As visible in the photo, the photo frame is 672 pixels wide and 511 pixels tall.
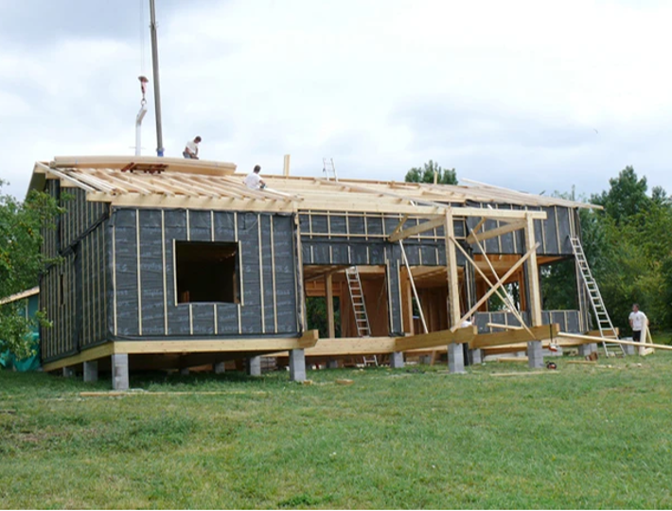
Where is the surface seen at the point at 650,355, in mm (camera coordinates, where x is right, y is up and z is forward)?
(7927, -2515, 22453)

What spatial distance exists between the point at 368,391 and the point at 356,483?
254 inches

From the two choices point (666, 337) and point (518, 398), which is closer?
point (518, 398)

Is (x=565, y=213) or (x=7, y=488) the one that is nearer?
(x=7, y=488)

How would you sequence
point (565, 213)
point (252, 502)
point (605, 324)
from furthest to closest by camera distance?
point (605, 324) > point (565, 213) > point (252, 502)

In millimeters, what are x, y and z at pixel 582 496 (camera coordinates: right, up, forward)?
(2141, -2091, 7738)

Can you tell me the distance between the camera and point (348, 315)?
26844mm

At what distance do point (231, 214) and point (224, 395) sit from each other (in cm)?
460

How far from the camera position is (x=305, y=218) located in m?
21.6

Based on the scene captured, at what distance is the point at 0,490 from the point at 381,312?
18.8 m

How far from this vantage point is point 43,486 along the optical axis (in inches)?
323

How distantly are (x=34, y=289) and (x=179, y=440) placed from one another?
1943 centimetres

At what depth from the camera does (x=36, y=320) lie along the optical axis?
1156cm

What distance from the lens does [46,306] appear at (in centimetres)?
2325

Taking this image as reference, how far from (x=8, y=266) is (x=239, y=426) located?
3363 millimetres

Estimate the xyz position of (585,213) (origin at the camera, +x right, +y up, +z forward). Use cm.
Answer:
(1021, 172, 3650)

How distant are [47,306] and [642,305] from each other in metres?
22.5

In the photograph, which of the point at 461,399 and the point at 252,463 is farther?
the point at 461,399

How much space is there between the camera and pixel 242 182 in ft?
72.1

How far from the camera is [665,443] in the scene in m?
9.72

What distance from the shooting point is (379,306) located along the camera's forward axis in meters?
26.7

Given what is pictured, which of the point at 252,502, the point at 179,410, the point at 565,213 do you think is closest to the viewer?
the point at 252,502

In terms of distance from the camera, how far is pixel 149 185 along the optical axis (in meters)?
18.4
